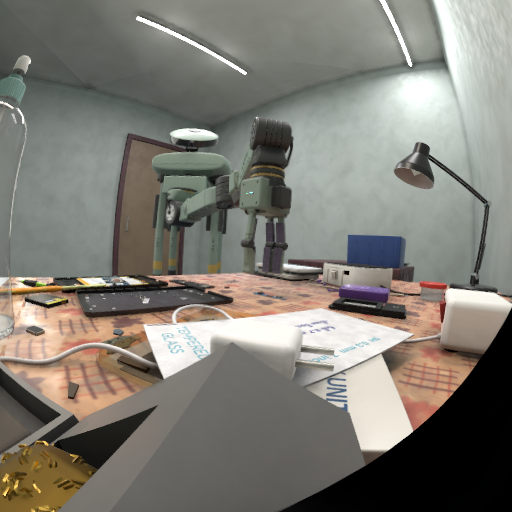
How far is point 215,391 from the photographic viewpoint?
33mm

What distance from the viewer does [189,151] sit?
1095mm

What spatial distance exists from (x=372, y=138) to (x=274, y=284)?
185.2 centimetres

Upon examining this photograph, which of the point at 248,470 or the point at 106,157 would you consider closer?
the point at 248,470

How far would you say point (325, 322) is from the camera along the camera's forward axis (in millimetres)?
214

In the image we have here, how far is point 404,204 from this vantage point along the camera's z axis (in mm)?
1628

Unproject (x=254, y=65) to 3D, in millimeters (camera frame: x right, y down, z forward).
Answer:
(-14, -1821, 1887)

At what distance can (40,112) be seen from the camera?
5.267 ft

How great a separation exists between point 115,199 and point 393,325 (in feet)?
9.526

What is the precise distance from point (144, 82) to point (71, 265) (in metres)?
2.135

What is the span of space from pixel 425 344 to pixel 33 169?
3021mm

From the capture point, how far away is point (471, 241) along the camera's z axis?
1273 mm

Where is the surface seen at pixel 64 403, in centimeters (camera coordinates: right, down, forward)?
(-9.6, 7.4, 8.3)

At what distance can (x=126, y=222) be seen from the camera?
255.2 cm

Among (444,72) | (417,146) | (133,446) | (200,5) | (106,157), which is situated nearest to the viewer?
(133,446)

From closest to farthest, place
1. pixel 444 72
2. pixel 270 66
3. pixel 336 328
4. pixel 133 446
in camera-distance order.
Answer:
pixel 133 446 → pixel 336 328 → pixel 444 72 → pixel 270 66

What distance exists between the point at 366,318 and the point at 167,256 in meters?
2.970

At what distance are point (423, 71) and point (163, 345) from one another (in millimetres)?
2547

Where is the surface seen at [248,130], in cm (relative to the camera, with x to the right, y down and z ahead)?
(-9.2, -153.9, 277.8)

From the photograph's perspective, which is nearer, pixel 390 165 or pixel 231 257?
pixel 390 165

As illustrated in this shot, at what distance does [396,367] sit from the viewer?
0.507ft

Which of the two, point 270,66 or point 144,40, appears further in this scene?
point 270,66

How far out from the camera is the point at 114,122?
7.512ft
